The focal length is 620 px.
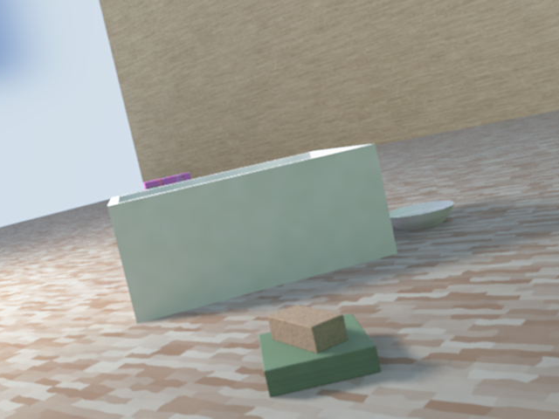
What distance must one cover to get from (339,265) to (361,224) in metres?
0.070

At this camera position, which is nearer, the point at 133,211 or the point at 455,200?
the point at 133,211

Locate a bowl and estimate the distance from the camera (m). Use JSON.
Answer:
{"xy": [421, 219], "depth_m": 1.060}

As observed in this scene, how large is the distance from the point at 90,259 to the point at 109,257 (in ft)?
0.237

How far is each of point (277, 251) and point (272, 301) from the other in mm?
101

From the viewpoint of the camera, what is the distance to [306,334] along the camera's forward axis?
534 millimetres

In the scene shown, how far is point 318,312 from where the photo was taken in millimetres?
560

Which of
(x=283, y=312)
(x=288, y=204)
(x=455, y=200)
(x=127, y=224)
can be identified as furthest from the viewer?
(x=455, y=200)

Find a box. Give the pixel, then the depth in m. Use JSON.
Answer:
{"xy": [320, 367], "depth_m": 0.516}

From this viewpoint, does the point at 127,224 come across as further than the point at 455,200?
No

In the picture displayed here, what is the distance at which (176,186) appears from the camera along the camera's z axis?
114.7 centimetres

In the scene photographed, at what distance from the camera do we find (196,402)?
538mm

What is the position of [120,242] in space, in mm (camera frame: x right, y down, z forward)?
(-219, 45, 849)

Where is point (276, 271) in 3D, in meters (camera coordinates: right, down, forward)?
(-0.005, 0.091, 0.906)

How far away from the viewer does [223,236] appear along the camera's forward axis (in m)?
0.884

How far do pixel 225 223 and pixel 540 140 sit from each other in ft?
5.640

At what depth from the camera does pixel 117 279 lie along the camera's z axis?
126.2 centimetres

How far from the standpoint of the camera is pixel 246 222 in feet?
2.924

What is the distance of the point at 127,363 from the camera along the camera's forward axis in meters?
0.689
